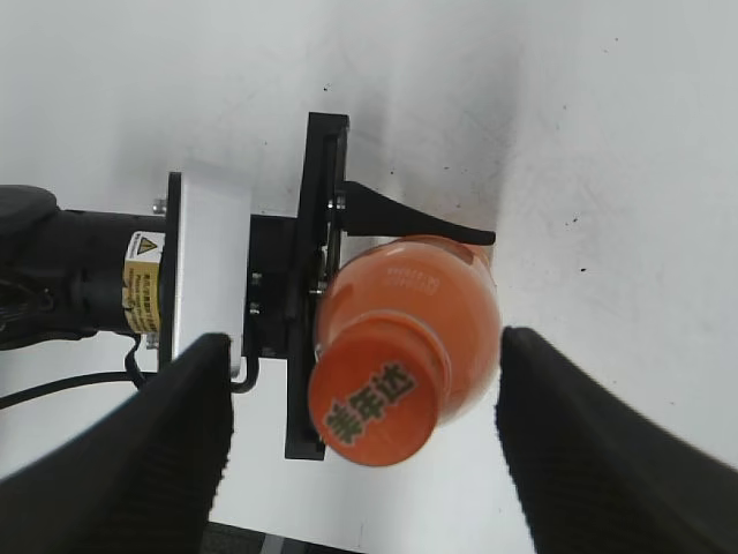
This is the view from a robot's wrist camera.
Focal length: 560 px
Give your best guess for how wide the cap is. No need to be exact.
About 1 inch

